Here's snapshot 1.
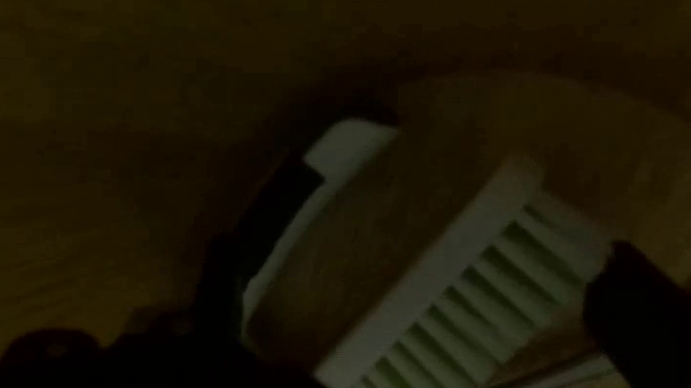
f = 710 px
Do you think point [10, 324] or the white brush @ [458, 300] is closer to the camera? Point [10, 324]
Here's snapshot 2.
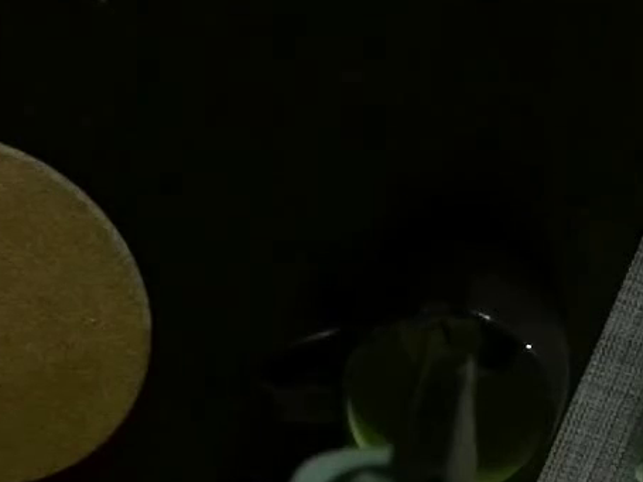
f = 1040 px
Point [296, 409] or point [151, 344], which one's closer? Point [296, 409]
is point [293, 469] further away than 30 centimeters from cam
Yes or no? Yes
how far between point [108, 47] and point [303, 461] About 22.5 centimeters
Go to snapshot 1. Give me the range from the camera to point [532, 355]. About 18.8 centimeters
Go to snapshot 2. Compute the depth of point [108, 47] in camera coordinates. About 51.0 centimeters
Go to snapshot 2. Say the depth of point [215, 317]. About 54.0 centimeters
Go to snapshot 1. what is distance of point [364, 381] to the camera About 17.8 centimeters
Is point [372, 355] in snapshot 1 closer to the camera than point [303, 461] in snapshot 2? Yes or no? Yes
